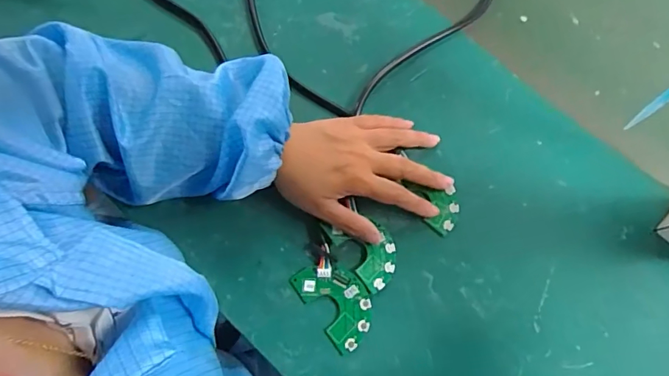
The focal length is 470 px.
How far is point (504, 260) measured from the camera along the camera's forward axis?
398 millimetres

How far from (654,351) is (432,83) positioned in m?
0.295

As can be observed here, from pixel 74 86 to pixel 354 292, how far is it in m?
0.253

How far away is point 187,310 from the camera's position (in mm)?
297

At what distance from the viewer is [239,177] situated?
0.337 metres

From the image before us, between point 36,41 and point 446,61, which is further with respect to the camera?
point 446,61

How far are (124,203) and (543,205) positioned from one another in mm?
359

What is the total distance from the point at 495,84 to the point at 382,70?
11.0cm

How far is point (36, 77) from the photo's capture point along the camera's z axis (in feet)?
1.051

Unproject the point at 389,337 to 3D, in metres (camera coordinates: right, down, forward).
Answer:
(0.043, 0.118, 0.368)

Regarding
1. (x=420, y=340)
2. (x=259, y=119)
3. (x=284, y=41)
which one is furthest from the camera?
(x=284, y=41)

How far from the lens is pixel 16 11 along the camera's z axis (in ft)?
1.407

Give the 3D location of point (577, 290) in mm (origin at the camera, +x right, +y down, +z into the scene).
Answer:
(208, 88, 398)

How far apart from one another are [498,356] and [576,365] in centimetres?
6.5

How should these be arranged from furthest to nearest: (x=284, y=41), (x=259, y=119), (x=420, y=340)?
(x=284, y=41), (x=420, y=340), (x=259, y=119)

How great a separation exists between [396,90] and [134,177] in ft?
0.784

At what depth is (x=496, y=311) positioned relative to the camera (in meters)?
0.384

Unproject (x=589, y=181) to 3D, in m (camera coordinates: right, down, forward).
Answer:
(0.232, -0.006, 0.422)

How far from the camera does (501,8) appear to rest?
0.486 m

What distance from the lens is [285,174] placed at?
1.201ft

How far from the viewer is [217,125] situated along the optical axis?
34.7cm

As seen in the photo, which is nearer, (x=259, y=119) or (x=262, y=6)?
(x=259, y=119)

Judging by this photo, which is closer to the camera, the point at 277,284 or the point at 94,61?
the point at 94,61
